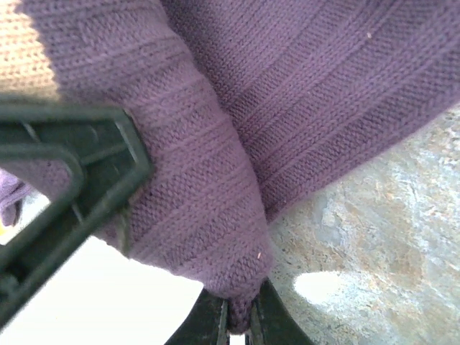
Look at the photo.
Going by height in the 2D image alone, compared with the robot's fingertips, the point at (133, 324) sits lower.
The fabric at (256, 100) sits 2.3 inches from the gripper's fingertips.
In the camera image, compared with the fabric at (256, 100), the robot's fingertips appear lower.
